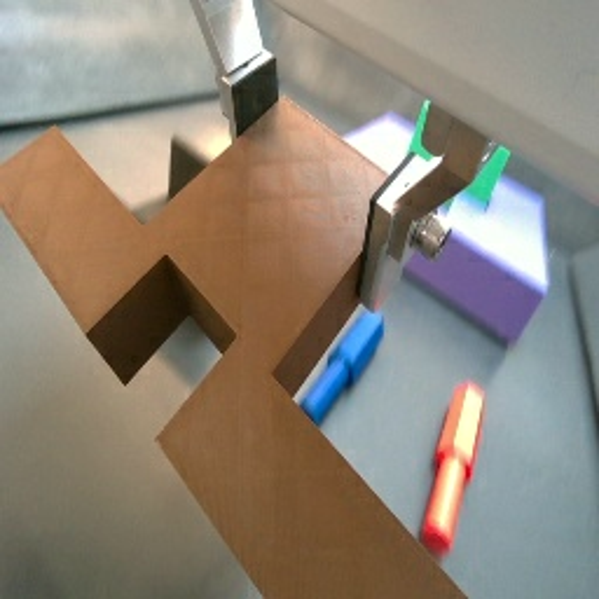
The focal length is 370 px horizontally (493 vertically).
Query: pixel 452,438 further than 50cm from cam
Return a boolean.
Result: False
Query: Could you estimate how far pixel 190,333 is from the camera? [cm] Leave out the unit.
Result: 25
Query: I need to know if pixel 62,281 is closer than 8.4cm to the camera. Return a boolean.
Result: False
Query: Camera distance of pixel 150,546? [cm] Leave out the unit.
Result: 16
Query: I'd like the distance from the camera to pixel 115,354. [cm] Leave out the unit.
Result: 12
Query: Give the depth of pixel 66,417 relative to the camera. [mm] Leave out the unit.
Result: 189
